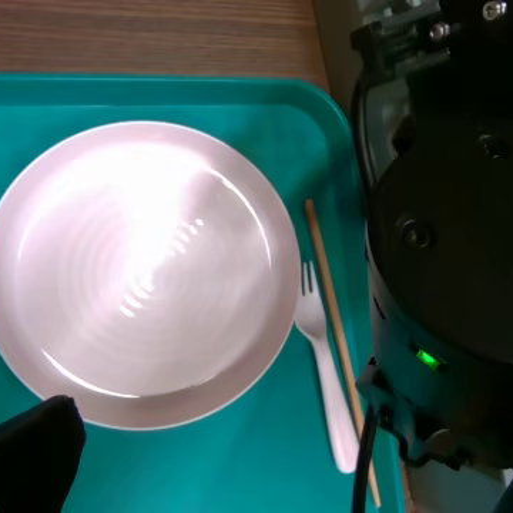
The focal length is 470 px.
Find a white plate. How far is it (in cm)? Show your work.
Pixel: (138, 264)
Endpoints: (140, 121), (140, 428)
Size in pixels = 428 - 121 = 307 px
Physical size ≈ 18.5 cm
Distance = focal length · physical size / size in pixels = 470 · 18.5 / 307 = 28.3 cm
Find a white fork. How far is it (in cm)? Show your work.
Pixel: (309, 308)
Endpoints: (302, 283), (349, 472)
Size in pixels = √((349 - 302)² + (472 - 283)²) = 195 px
Physical size ≈ 14.2 cm
Distance = focal length · physical size / size in pixels = 470 · 14.2 / 195 = 34.2 cm
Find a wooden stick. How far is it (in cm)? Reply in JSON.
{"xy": [309, 204], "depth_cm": 34.0}
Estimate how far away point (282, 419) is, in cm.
32.7
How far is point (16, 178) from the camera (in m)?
0.272
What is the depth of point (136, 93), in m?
0.297
